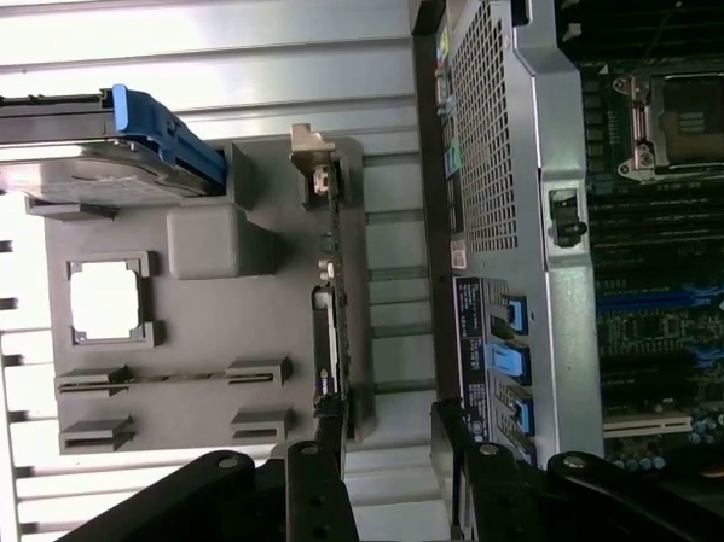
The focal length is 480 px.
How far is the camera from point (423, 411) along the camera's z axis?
334 millimetres

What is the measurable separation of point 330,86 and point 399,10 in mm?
71

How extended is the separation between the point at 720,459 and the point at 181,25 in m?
0.47

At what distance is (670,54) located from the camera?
31.0cm

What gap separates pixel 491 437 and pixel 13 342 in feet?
1.11

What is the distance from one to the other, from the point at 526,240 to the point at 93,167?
0.578 feet

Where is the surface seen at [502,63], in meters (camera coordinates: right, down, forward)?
(0.056, -0.083, 0.190)

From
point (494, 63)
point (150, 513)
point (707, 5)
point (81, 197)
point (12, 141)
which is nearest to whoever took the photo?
point (150, 513)

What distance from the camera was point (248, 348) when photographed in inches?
12.87

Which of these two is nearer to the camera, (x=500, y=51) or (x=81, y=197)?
(x=500, y=51)

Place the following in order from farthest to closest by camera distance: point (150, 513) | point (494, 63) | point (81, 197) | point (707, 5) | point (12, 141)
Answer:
point (707, 5) > point (81, 197) > point (494, 63) > point (12, 141) > point (150, 513)

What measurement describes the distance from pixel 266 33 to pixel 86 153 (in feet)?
0.64

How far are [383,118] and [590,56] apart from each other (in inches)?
5.51

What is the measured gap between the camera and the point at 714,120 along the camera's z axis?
311mm

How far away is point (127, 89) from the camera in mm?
165

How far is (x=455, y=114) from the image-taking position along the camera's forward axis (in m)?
0.28

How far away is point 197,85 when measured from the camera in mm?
330

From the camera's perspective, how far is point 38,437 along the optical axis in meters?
0.34

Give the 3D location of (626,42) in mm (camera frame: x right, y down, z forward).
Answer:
(173, -149, 308)

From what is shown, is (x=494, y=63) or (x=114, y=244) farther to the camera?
(x=114, y=244)

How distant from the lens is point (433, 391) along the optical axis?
1.095 ft

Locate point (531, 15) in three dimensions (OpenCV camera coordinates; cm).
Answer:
(6.3, -9.6, 17.8)

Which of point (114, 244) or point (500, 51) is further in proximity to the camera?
point (114, 244)
